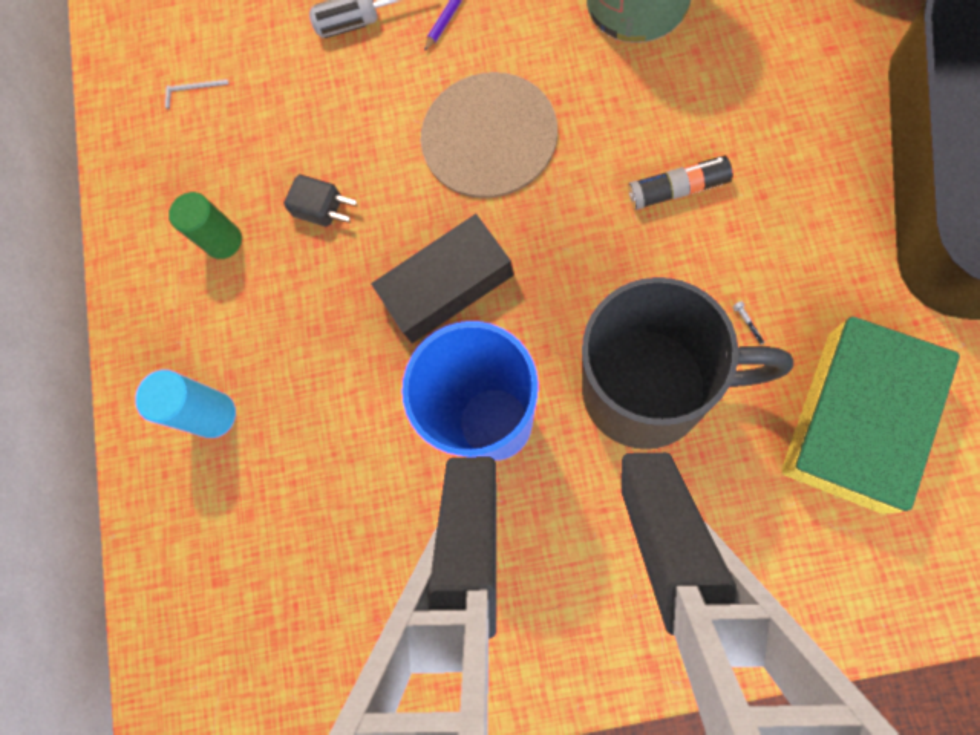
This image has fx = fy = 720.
Which way is the charger near column 316, row 201 from the gripper, left or right? Answer in a sentence.
The charger near column 316, row 201 is positioned to the gripper's left.
What is the vertical displacement of the battery near column 680, row 182 from the gripper axis in the gripper's frame? Round it. Answer in a sentence.
For the arm to point straight at the battery near column 680, row 182, its up/down shift in the gripper's own frame is 2 cm up.
Say whether the mug near column 665, row 362 is left of the gripper. Reply YES or NO.
NO.
depth of the block near column 443, row 277
Round it. Answer in a sentence.
The photo places the block near column 443, row 277 at a depth of 46 cm.
